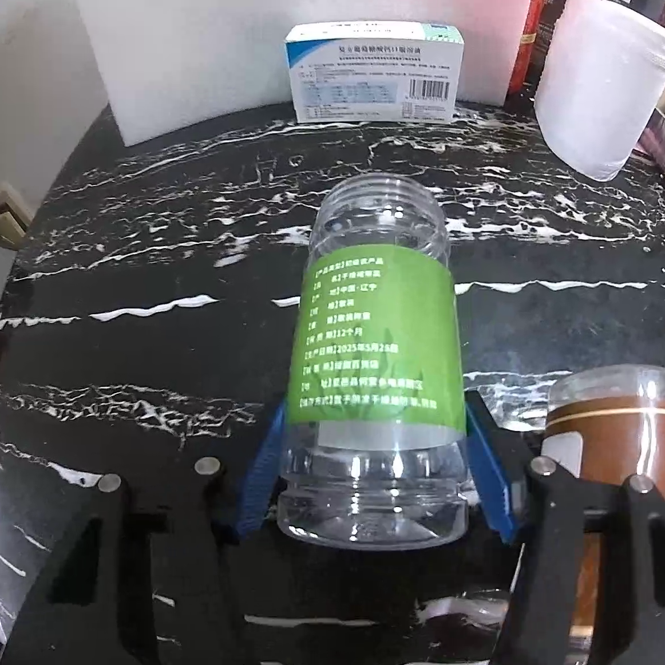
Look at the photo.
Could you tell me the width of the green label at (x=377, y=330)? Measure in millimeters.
Maybe 52mm.
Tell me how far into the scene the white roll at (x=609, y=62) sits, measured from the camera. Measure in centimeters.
Somewhere near 14.8cm.
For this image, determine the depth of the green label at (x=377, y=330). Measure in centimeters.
Close to 9.8cm.
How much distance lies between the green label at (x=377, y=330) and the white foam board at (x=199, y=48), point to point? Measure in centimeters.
They're about 27.0cm apart.
